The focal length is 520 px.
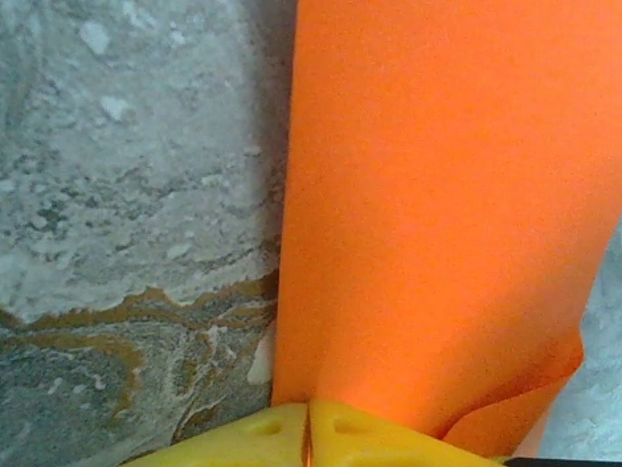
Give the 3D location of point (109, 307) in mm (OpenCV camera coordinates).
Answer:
(-24, 9, 61)

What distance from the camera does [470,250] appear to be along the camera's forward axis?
0.099 m

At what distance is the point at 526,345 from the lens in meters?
0.128

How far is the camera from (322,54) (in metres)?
0.063

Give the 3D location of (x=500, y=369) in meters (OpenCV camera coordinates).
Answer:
(0.046, 0.033, 0.127)

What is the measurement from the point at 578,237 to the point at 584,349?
56 mm

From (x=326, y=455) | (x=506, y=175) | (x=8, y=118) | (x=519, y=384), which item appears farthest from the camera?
(x=519, y=384)

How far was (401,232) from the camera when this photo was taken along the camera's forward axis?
8.5cm

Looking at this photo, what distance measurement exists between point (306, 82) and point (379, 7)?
1.3cm

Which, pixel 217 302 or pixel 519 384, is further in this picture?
pixel 519 384

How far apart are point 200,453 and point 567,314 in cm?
10.2

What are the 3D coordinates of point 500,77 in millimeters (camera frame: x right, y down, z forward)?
(30, -24, 82)

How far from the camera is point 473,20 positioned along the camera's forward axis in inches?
2.88

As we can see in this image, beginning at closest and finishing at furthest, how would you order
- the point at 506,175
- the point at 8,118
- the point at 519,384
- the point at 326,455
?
the point at 8,118 < the point at 326,455 < the point at 506,175 < the point at 519,384

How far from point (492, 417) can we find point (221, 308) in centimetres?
9.2

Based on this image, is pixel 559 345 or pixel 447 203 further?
pixel 559 345

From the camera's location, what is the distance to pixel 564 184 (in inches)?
4.15

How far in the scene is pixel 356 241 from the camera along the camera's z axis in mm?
80

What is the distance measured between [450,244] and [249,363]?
4.2cm

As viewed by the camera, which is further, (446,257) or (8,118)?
(446,257)

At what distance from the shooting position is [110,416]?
0.224 ft

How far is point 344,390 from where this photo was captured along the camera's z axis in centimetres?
9.5

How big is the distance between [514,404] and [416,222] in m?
0.076
